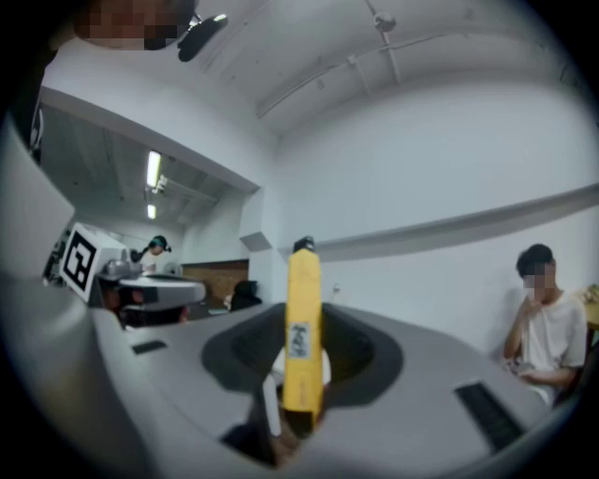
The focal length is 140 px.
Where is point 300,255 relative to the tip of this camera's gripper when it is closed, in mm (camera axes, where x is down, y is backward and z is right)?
(-35, -21, 6)

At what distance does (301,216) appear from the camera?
1175mm

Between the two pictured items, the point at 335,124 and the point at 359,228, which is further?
the point at 335,124

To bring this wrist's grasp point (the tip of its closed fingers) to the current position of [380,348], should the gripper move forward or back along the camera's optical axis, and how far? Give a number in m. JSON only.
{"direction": "back", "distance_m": 0.056}

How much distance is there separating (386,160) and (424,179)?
0.29 meters

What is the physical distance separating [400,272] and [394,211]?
393 millimetres

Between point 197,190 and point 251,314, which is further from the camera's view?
point 197,190

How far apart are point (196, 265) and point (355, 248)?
4.30m

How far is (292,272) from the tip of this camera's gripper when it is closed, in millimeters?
26

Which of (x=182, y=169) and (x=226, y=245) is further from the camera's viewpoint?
(x=182, y=169)

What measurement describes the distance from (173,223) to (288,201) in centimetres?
615.1

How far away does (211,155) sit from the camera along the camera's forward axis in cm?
98.1

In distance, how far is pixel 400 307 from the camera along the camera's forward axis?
73.8 cm

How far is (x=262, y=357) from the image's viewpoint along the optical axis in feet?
0.25

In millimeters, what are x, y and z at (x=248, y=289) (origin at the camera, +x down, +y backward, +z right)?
(481, -1183, -489)

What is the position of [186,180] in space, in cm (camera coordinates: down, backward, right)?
(-131.8, -260.0, -269.7)

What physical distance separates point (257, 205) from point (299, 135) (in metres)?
1.04

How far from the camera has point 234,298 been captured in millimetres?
1258

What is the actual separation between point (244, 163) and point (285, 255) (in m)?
1.02

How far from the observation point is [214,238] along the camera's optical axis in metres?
2.48

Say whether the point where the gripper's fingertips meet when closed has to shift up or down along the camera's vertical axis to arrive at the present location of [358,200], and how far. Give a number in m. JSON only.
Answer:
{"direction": "up", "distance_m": 0.295}

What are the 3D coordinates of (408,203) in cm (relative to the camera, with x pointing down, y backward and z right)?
(-19.3, -69.4, 61.7)

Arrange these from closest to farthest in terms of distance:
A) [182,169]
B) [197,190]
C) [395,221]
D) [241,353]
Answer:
[241,353] < [395,221] < [182,169] < [197,190]

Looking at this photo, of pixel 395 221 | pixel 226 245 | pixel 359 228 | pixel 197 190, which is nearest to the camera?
pixel 395 221

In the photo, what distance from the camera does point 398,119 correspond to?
79.4 cm

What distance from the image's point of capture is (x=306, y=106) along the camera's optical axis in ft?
4.35

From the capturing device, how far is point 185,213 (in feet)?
13.09
